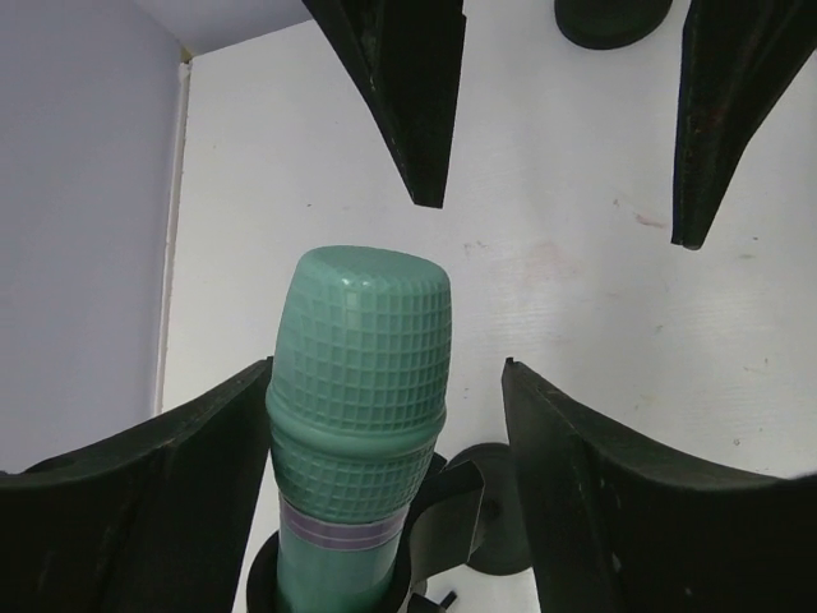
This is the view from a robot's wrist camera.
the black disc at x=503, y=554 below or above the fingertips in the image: below
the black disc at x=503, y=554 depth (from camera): 16.9 inches
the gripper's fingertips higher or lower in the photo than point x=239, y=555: higher
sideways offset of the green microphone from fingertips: 0.2 inches left
